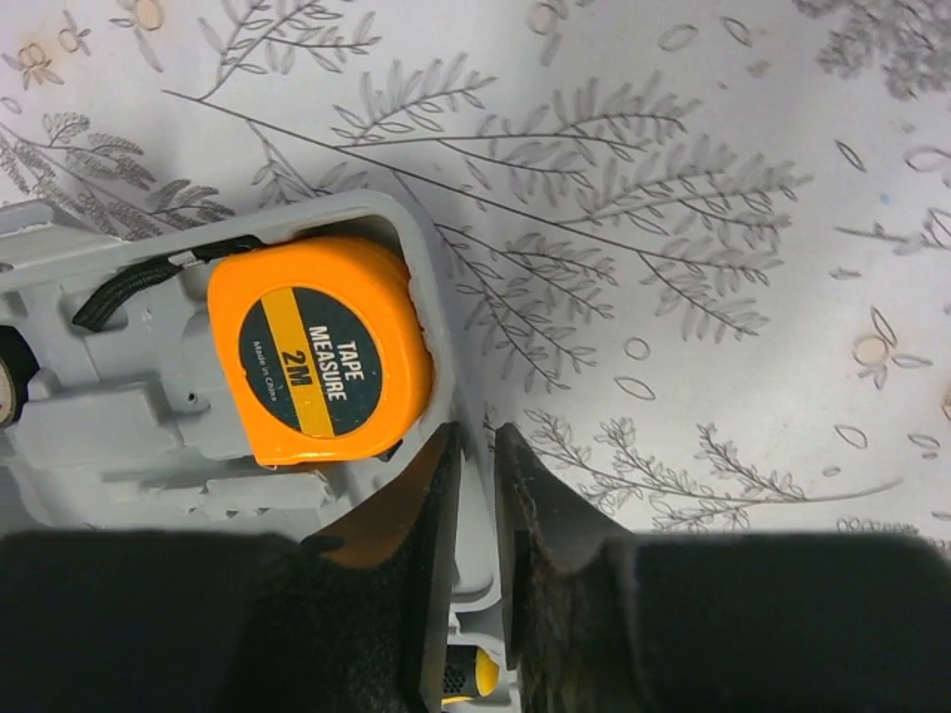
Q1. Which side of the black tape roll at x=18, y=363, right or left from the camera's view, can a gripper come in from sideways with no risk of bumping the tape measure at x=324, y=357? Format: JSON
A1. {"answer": "left"}

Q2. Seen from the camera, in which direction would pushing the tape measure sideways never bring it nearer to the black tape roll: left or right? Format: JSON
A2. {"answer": "right"}

